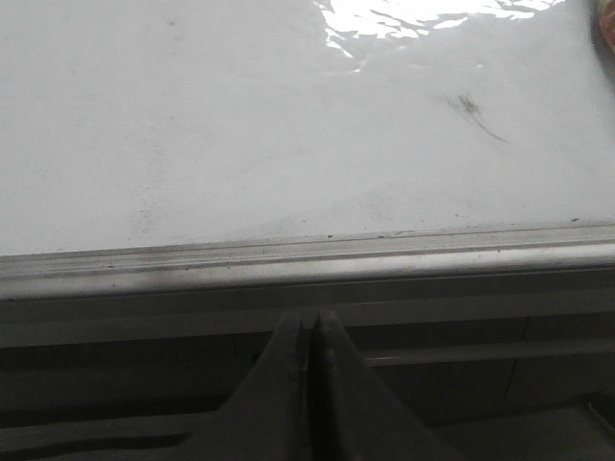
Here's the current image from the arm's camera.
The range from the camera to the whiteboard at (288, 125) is 21.3 cm.
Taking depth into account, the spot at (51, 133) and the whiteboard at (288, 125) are 10.6 cm apart.
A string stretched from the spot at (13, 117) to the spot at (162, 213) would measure 8.2 cm.
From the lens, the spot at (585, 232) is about 20.1 cm away.
